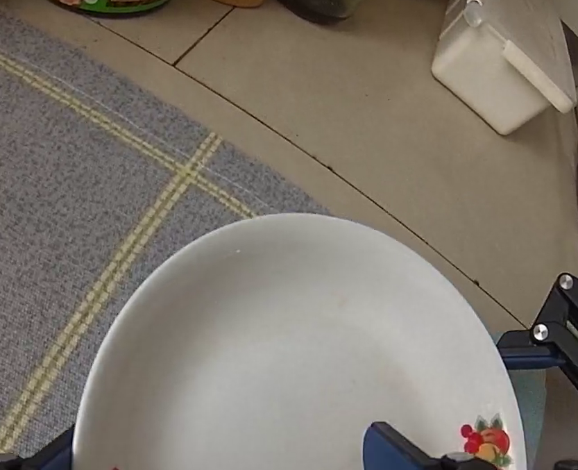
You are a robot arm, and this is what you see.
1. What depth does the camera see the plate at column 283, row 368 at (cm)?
16.6 centimetres
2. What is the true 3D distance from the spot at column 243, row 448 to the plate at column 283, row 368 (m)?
0.030 metres
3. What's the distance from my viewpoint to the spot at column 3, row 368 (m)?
0.162 metres
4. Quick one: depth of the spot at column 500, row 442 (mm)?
177 millimetres
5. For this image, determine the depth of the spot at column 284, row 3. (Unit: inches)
13.2 inches
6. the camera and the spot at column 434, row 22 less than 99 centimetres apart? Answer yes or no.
Yes
